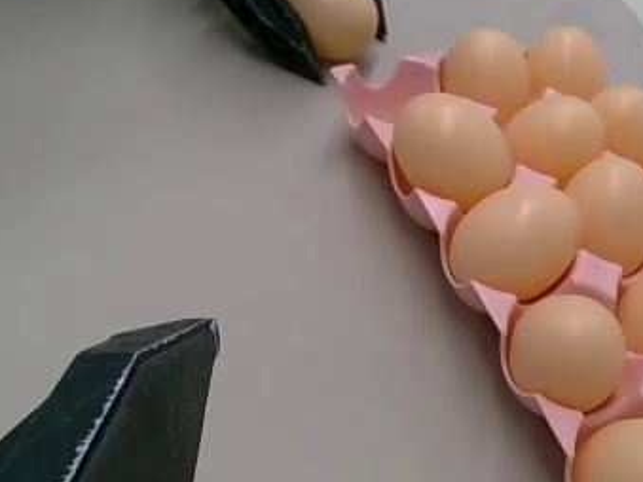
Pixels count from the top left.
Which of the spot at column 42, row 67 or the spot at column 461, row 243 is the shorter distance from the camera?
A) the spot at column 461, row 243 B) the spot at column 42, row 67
A
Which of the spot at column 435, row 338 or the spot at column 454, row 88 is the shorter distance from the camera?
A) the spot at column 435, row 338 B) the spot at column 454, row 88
A
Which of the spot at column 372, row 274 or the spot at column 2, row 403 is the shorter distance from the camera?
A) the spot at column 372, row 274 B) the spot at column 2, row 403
B
